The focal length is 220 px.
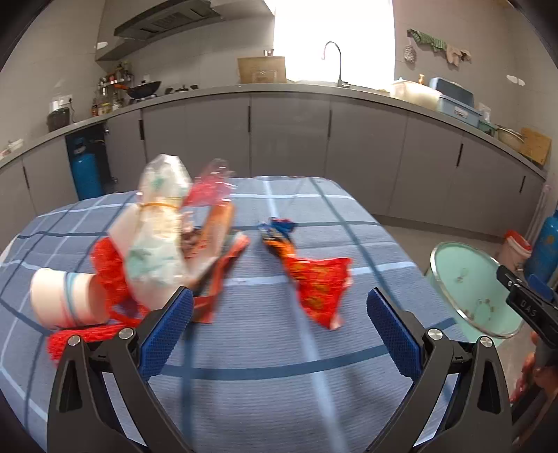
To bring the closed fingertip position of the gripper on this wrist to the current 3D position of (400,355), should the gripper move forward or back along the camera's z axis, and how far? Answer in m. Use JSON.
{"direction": "back", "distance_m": 0.064}

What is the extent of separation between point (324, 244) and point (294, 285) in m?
0.087

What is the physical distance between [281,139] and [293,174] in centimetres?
21.5

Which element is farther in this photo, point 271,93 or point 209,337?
point 271,93

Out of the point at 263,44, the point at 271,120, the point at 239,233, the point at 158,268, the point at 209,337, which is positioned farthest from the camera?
the point at 263,44

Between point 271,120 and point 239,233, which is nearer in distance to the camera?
point 239,233

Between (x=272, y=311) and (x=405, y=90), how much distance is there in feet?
4.177

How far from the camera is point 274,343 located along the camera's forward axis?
0.550 ft

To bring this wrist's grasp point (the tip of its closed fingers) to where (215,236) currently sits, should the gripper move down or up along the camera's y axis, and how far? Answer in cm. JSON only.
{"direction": "up", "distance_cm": 2.7}

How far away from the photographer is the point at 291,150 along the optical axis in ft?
3.708

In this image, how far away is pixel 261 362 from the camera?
15.1 cm

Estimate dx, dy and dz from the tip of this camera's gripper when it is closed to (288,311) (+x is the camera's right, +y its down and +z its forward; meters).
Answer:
(0.009, 0.045, 0.067)

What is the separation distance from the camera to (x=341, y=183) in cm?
117.9

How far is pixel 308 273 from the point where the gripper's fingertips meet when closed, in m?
0.078

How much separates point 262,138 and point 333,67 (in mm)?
873

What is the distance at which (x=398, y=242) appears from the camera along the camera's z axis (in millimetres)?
1142

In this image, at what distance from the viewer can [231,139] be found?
3.780ft

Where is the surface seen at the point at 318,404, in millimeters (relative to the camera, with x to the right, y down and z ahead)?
(29, 131, 119)

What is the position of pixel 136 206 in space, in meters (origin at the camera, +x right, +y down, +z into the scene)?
(-0.157, -0.025, 0.199)

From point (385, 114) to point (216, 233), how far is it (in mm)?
1106

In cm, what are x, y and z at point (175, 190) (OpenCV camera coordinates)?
(-10.1, -3.8, 19.1)

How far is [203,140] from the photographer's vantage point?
1.177 m

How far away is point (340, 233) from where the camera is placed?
0.310 m

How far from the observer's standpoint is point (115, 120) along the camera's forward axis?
1144 mm

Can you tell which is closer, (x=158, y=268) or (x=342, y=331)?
(x=158, y=268)

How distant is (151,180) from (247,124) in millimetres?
1055

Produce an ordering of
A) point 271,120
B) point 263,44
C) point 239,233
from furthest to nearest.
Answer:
point 263,44 → point 271,120 → point 239,233
